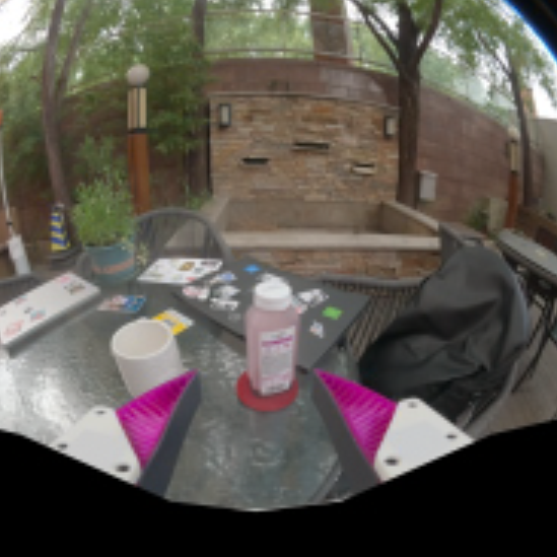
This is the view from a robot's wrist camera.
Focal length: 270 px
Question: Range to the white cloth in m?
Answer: White cloth not found

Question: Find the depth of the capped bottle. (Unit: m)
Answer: Approx. 0.3 meters

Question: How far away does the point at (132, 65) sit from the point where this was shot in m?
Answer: Approx. 1.8 meters

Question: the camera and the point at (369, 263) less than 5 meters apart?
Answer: Yes

